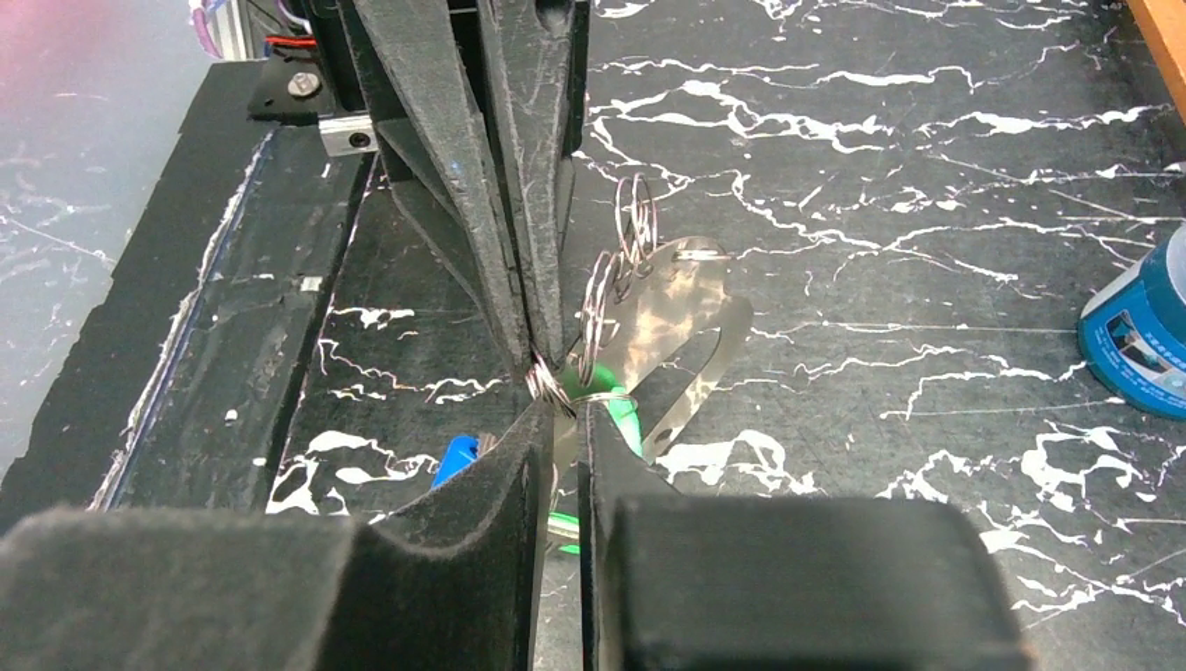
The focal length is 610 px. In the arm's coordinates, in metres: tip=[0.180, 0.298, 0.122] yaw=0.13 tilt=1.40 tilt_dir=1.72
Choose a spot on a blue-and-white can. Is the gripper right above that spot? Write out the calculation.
Blue-and-white can: at (1134, 315)
Going straight down, the gripper lands at: (592, 519)
Gap right in the picture ≈ 0.209 m
Gap up in the picture ≈ 0.061 m
Picture right, in the arm's axes = (cos(yaw), sin(yaw)) = (cos(0.13), sin(0.13)) = (0.992, 0.130)
Picture up, in the arm's axes = (-sin(yaw), cos(yaw)) = (-0.130, 0.992)
Move = gap right × picture right + gap up × picture up = 0.209 × (0.992, 0.130) + 0.061 × (-0.130, 0.992) = (0.199, 0.088) m
Goal = tip + move = (0.180, 0.298) + (0.199, 0.088) = (0.379, 0.386) m
Distance to move = √(0.199² + 0.088²) = 0.218 m
Lined up (within 0.02 m)? 0.218 ≥ 0.02, so no
